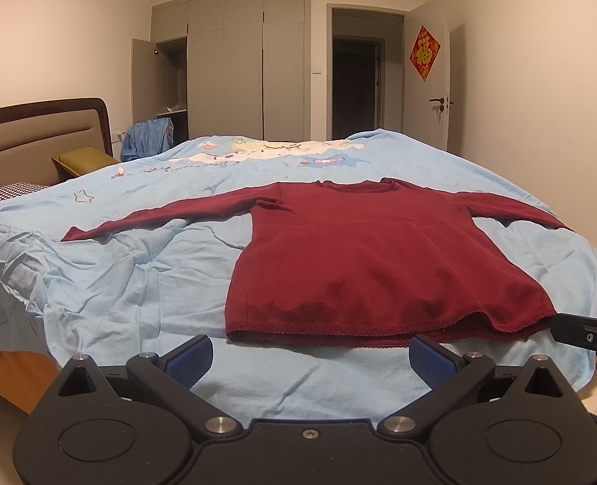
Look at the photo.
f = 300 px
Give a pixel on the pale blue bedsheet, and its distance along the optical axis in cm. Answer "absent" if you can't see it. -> (116, 284), 32.2 cm
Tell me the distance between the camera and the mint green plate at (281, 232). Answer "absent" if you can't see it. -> absent
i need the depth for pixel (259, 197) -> 60.9 cm.
